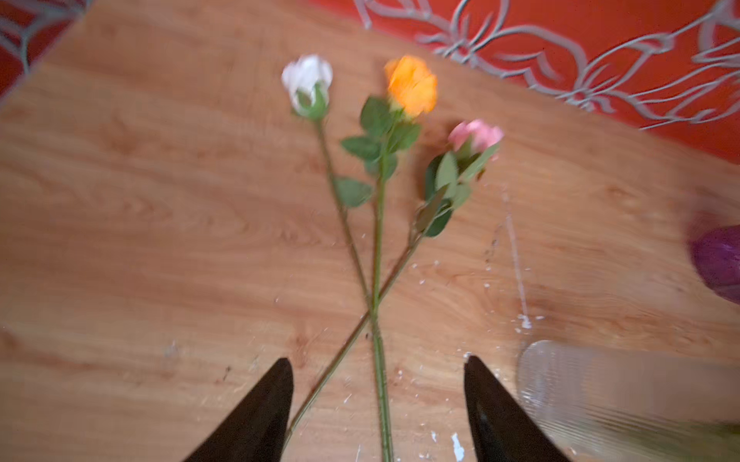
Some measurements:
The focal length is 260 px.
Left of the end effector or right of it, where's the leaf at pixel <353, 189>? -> Left
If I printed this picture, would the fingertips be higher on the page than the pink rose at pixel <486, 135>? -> No
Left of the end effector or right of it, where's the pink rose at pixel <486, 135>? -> Right
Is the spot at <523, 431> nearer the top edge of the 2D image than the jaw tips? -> No
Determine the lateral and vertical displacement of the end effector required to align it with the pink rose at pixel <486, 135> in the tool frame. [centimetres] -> Right 13.8 centimetres / up 3.5 centimetres
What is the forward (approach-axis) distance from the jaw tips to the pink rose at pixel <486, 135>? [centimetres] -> Around 26.2 centimetres
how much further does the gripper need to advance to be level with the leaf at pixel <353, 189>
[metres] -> Around 0.223 metres
